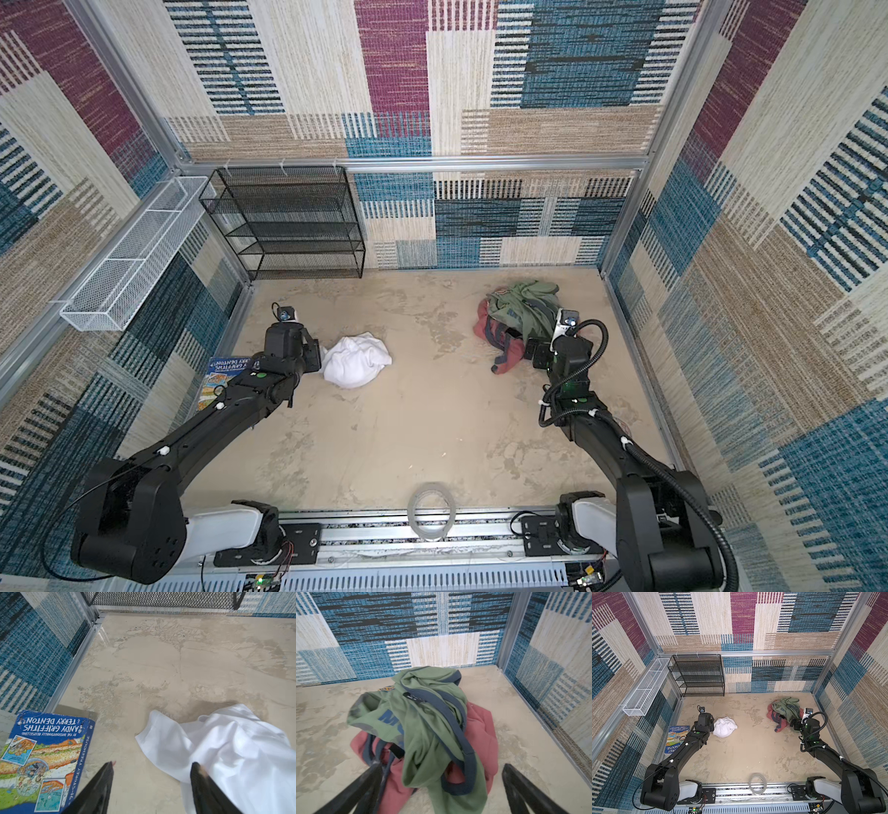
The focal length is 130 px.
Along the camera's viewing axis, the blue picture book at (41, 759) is 8 inches out.
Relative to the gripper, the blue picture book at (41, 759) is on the left.
